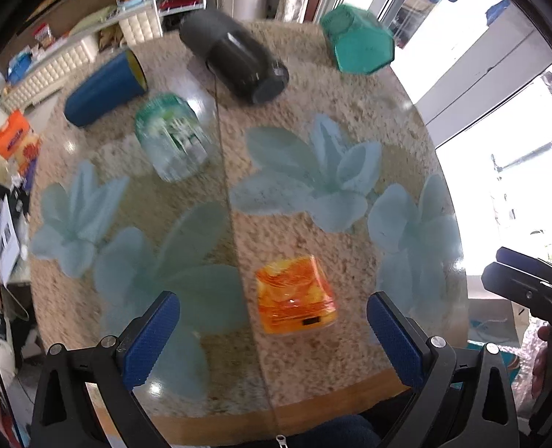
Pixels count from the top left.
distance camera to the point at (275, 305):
6.2 in
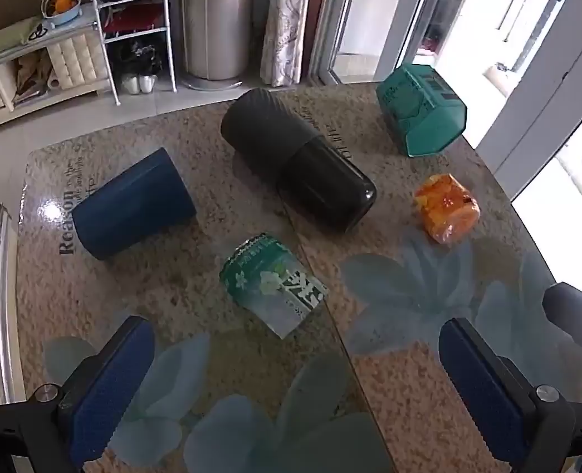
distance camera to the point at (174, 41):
54.9 in
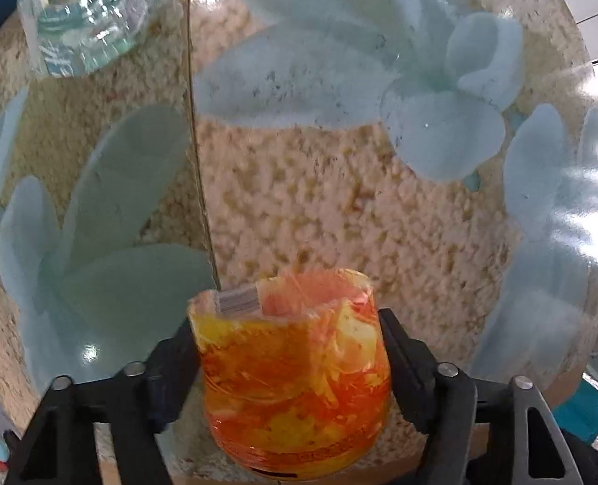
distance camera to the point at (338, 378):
2.8 in
